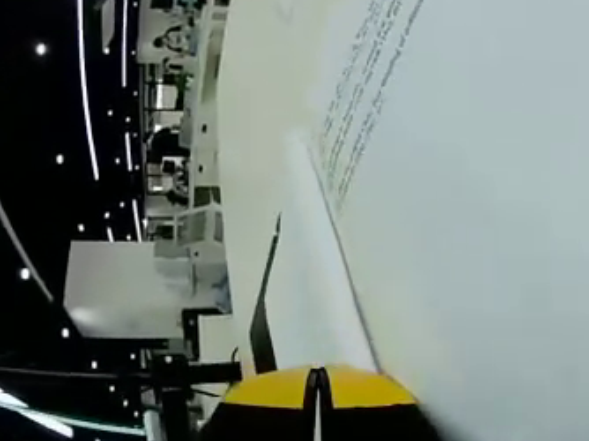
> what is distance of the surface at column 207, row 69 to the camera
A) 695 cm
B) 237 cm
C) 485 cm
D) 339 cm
B
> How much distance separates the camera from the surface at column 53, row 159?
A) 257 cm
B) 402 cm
B
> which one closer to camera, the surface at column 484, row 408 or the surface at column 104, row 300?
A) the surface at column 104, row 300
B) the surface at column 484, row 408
B
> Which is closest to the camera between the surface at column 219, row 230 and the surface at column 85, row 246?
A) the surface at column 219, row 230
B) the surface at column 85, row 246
A
